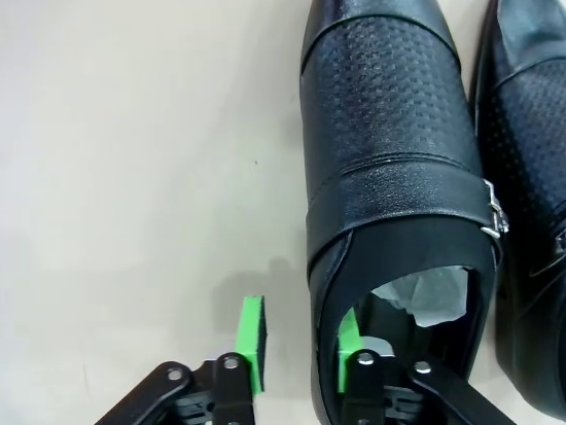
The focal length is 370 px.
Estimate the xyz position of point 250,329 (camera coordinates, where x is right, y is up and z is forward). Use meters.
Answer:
(-0.011, -0.040, 0.123)

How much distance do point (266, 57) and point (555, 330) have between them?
209mm

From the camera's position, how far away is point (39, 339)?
21.7 cm

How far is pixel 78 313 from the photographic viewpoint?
21.3 centimetres

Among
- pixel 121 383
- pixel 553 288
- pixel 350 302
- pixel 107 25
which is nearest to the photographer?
pixel 350 302

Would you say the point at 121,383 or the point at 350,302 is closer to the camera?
the point at 350,302

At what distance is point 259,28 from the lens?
0.19 m

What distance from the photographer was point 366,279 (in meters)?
0.11

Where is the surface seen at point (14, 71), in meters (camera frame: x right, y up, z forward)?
(-0.181, 0.094, 0.193)

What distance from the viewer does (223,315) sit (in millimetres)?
213

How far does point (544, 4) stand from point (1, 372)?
0.46 metres

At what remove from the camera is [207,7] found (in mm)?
190

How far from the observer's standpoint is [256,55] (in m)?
0.19

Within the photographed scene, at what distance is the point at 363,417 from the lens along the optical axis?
7.7 centimetres

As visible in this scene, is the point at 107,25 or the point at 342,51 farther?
the point at 107,25

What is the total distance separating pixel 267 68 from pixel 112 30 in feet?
0.32

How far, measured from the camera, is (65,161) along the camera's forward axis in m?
0.20

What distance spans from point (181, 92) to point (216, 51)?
3.0 centimetres

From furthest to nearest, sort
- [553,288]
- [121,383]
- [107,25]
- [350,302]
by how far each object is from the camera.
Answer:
[121,383]
[107,25]
[553,288]
[350,302]

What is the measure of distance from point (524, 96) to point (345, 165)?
0.384ft

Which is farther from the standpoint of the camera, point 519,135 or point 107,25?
point 107,25

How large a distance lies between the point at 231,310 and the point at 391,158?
134 millimetres

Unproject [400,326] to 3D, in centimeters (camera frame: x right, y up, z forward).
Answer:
(5.3, -5.2, 15.8)
